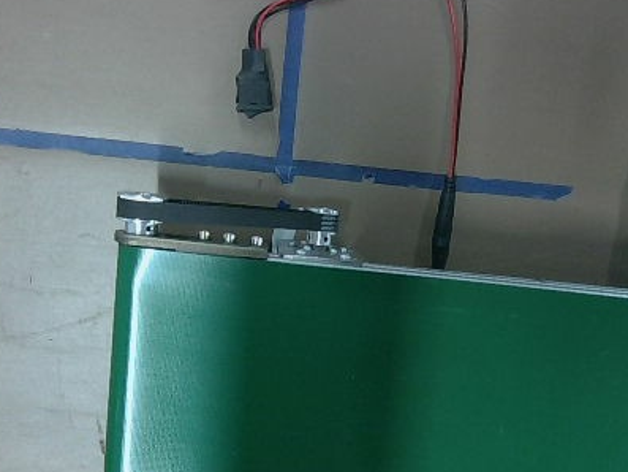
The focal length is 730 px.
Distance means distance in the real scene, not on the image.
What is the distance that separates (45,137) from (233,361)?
18.0 cm

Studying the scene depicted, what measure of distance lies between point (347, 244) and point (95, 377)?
0.601 ft

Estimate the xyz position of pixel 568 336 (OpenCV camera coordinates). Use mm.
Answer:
(143, 57, 411)

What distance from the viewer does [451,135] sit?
0.46m

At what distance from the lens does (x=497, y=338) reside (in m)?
0.41

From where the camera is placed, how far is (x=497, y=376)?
41.0 cm

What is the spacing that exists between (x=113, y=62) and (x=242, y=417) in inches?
8.71

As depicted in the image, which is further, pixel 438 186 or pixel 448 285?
pixel 438 186

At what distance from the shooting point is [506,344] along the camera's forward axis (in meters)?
0.41

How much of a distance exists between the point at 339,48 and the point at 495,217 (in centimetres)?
14.5

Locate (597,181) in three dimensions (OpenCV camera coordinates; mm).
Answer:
(182, -35, 477)

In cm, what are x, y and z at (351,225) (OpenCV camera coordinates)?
(2.4, -0.6, 46.7)

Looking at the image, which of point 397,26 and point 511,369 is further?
point 397,26

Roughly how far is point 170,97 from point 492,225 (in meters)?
0.22

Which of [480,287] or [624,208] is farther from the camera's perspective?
[624,208]

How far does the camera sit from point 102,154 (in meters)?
0.45

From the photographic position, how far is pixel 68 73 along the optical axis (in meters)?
0.44

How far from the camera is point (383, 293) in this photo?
1.308ft

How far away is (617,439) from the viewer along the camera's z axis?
42.2cm

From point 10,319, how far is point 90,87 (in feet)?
0.50

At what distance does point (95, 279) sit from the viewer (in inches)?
18.06
